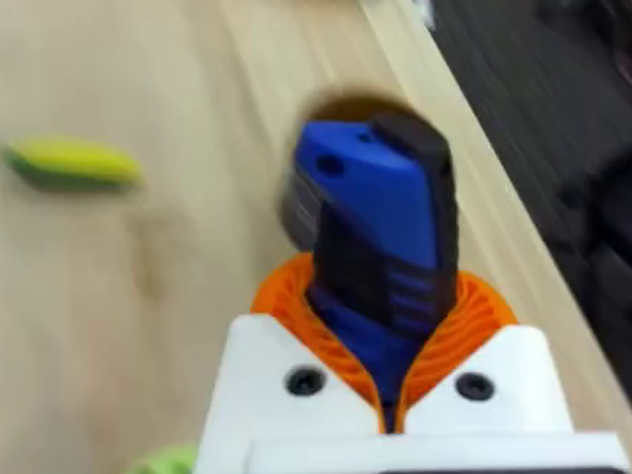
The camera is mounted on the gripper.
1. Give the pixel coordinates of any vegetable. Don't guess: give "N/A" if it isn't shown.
(x=73, y=160)
